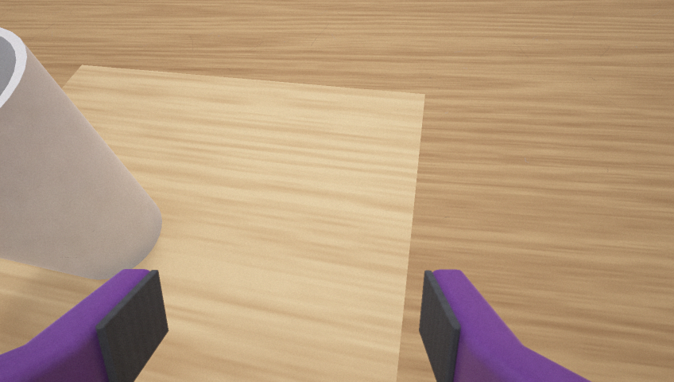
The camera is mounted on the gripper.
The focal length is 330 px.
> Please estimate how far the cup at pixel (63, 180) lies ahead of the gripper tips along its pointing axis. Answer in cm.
Approximately 3.5 cm.
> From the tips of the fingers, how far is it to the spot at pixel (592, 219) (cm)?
That's about 15.2 cm.
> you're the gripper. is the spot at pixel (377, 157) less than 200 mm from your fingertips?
yes
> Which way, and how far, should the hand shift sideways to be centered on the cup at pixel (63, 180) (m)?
0.079 m to the left to line up with the cup at pixel (63, 180).
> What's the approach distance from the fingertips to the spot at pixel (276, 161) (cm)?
The spot at pixel (276, 161) is 11.4 cm ahead.
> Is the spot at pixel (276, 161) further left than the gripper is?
yes
